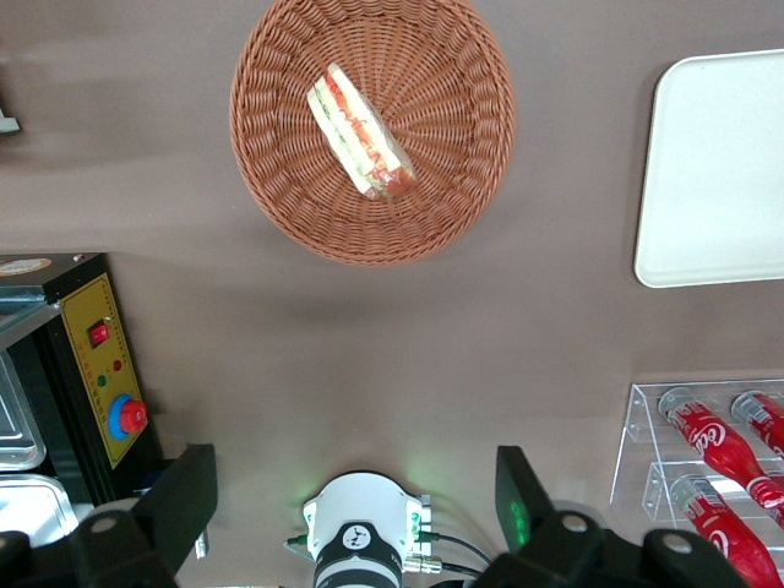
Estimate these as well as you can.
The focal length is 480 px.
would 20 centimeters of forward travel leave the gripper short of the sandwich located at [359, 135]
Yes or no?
yes
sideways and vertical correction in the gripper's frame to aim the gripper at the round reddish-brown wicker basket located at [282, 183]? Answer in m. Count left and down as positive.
(0.113, -0.121)
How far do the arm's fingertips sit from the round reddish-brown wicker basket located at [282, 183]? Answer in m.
0.433
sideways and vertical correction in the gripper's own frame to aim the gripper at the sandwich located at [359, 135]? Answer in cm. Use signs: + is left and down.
(2.0, -15.8)
